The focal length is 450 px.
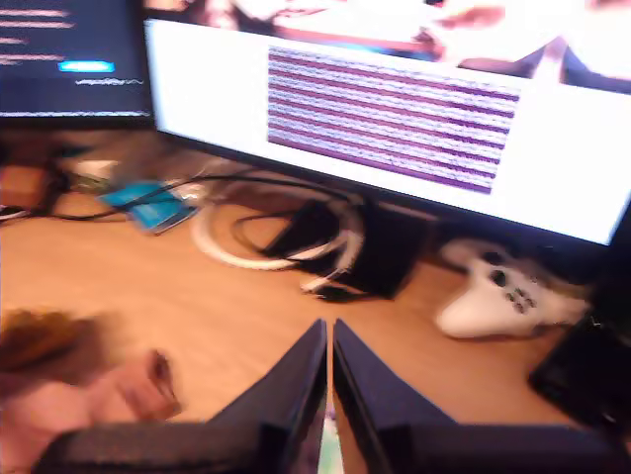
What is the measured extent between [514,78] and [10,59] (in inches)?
22.43

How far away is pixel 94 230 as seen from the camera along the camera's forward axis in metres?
0.626

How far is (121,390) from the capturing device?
383mm

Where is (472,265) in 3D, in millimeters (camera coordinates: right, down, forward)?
(179, 33, 508)

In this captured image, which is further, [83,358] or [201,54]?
[201,54]

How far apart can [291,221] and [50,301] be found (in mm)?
308

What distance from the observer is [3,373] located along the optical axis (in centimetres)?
41.4

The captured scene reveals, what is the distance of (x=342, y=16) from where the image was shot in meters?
0.419

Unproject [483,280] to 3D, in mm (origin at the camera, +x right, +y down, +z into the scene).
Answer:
(180, 47, 480)

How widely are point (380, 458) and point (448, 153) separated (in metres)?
0.402

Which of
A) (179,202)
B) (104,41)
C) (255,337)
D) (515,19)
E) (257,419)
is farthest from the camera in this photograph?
(179,202)

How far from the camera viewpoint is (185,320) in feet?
1.623

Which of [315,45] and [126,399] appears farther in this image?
[315,45]

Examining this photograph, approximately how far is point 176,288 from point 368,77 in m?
0.322

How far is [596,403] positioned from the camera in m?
0.389

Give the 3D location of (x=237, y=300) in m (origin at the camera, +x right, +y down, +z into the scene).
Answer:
(-0.090, 0.073, 0.520)

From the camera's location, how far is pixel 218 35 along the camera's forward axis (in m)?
0.493

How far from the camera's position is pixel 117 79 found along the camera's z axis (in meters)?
0.577

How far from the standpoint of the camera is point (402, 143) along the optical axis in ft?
1.491

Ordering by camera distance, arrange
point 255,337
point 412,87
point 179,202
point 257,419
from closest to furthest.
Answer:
point 257,419 < point 412,87 < point 255,337 < point 179,202

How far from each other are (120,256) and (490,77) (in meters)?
0.474

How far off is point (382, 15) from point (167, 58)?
27.5 cm

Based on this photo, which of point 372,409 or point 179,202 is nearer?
point 372,409
